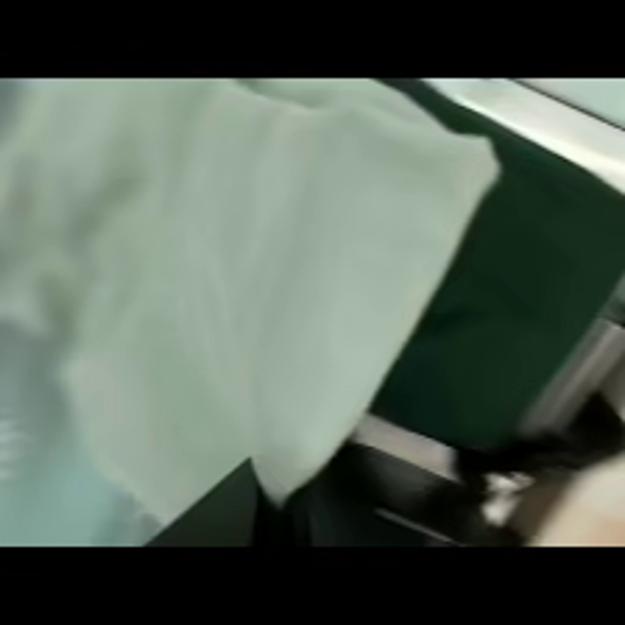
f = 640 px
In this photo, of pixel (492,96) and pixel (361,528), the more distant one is pixel (492,96).
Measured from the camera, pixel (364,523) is 141 millimetres away.
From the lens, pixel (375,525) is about 142 millimetres away.
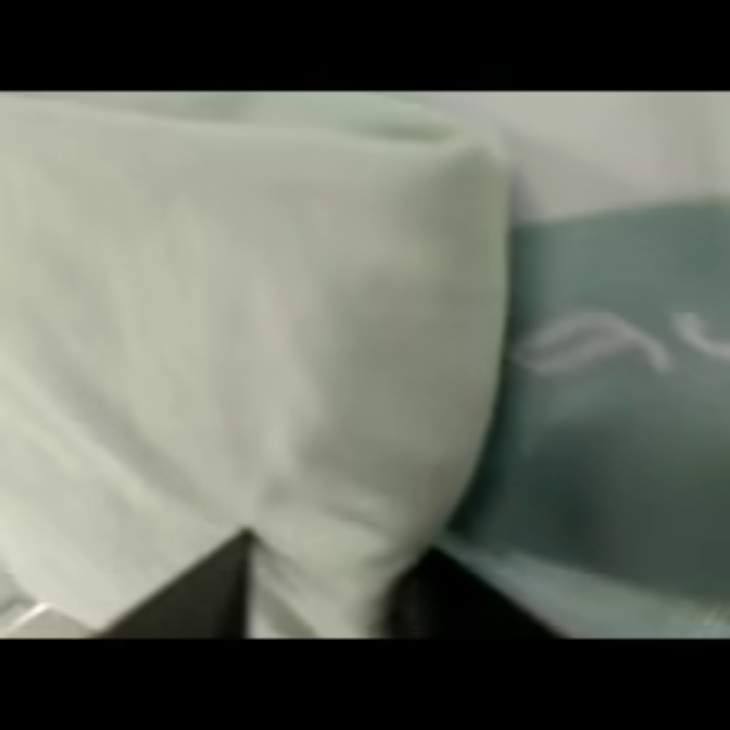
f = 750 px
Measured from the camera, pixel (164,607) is 141 millimetres away.
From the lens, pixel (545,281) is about 125 millimetres away.
